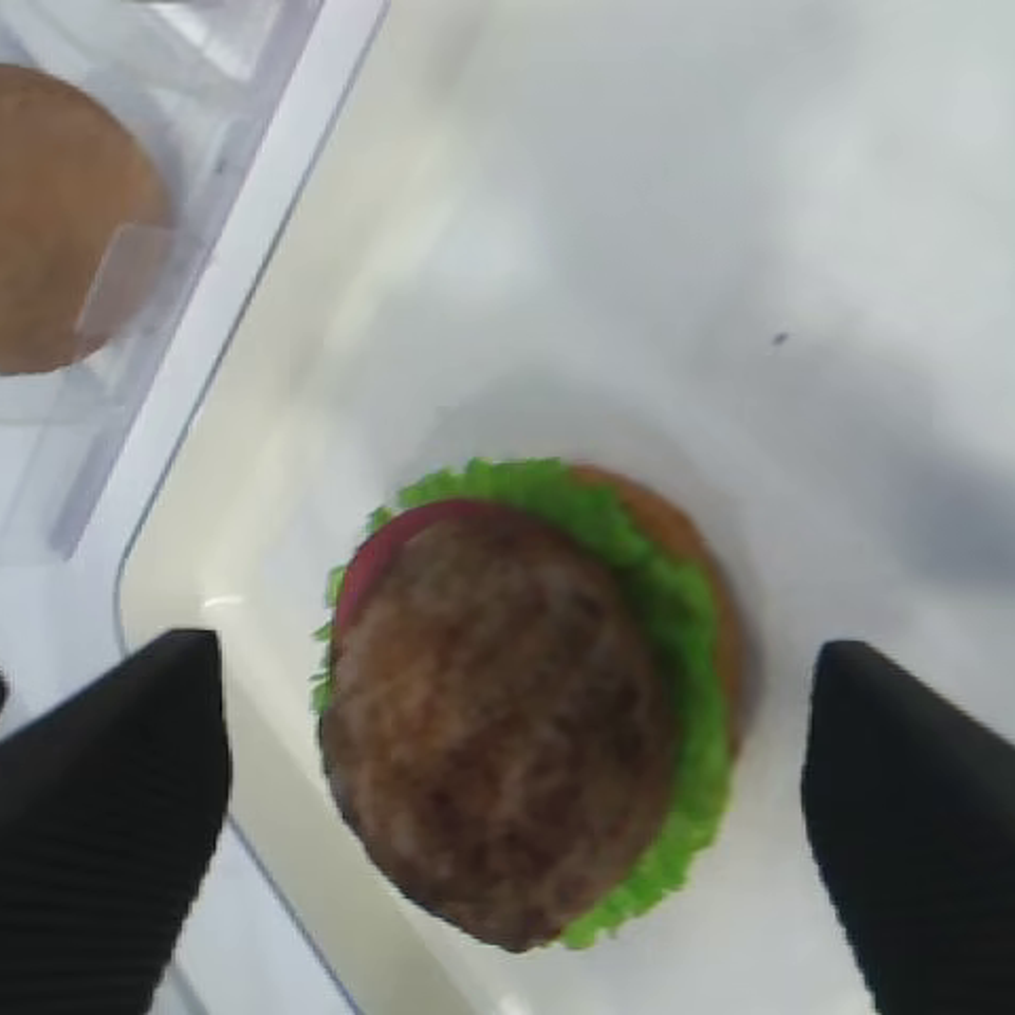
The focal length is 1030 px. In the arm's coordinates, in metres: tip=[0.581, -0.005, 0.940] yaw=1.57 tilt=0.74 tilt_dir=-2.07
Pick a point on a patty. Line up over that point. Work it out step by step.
Patty: pixel (500, 724)
Where the gripper would land: (880, 576)
Gap right in the picture ≈ -0.057 m
Gap up in the picture ≈ -0.030 m
Picture right, in the arm's axes = (cos(yaw), sin(yaw)) = (cos(1.57), sin(1.57)) = (0.001, 1.000)
Picture up, in the arm's axes = (-sin(yaw), cos(yaw)) = (-1.000, 0.001)
Move = gap right × picture right + gap up × picture up = -0.057 × (0.001, 1.000) + (-0.030) × (-1.000, 0.001) = (0.030, -0.057) m
Goal = tip + move = (0.581, -0.005) + (0.030, -0.057) = (0.611, -0.062) m
Length of the move = √(0.030² + (-0.057)²) = 0.064 m
Lined up before the move (within 0.02 m)? 0.064 ≥ 0.02, so no
